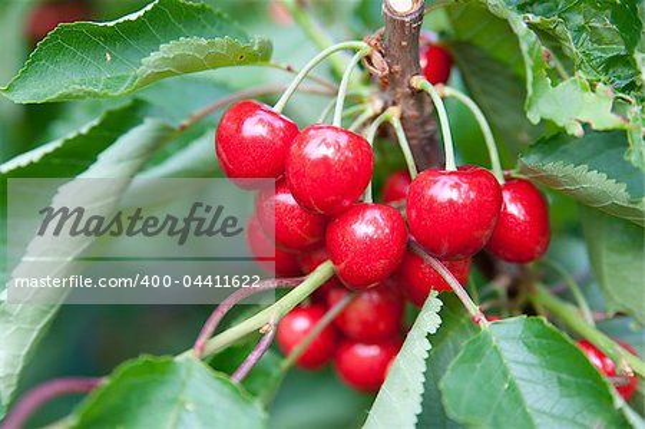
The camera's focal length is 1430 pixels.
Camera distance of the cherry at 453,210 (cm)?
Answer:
35.4 centimeters
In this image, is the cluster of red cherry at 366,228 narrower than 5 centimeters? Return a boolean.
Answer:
false
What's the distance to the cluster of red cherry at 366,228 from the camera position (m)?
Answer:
0.360 meters
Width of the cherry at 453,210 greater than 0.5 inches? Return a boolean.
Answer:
true
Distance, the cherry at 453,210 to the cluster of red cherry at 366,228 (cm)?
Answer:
2.3 centimeters
